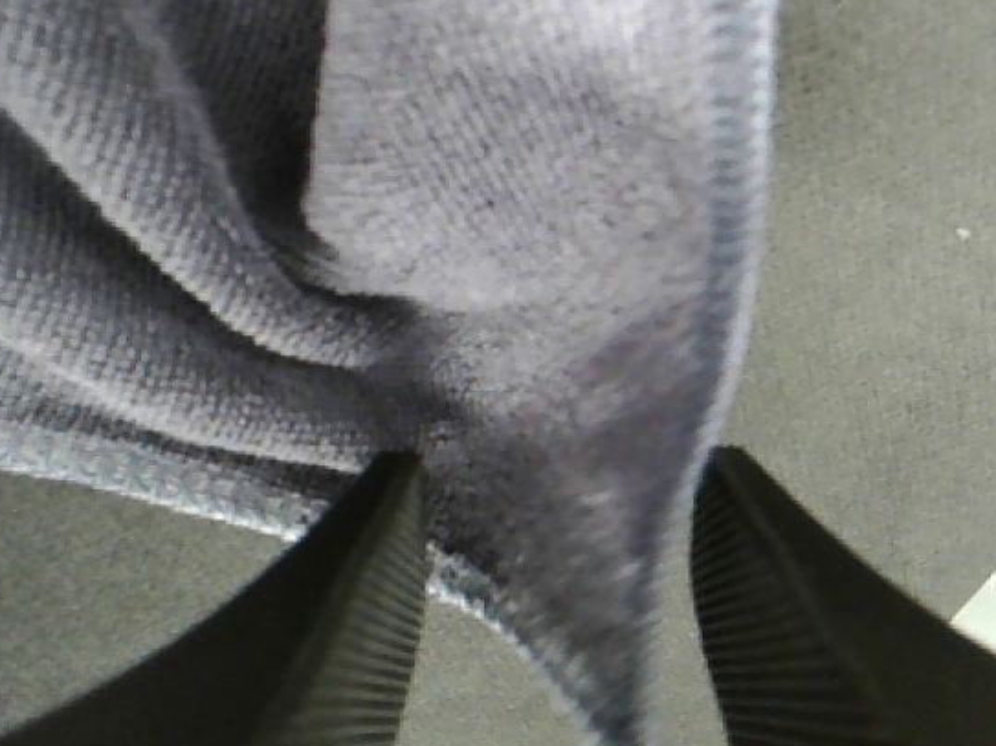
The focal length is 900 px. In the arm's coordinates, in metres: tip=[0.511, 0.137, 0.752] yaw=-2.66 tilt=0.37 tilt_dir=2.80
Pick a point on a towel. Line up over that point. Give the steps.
Towel: at (358, 167)
Going straight down, the gripper lands at: (543, 481)
Offset right in the picture ≈ -0.020 m
Offset up in the picture ≈ 0.046 m
Picture right, in the arm's axes = (cos(yaw), sin(yaw)) = (cos(-2.66), sin(-2.66)) = (-0.886, -0.463)
Picture up, in the arm's axes = (-sin(yaw), cos(yaw)) = (0.463, -0.886)
Move = offset right × picture right + offset up × picture up = -0.020 × (-0.886, -0.463) + 0.046 × (0.463, -0.886) = (0.039, -0.031) m
Target = tip + move = (0.511, 0.137) + (0.039, -0.031) = (0.550, 0.106) m
Length of the move = √(0.039² + (-0.031)²) = 0.050 m
Lined up before the move (within 0.02 m)? 0.050 ≥ 0.02, so no
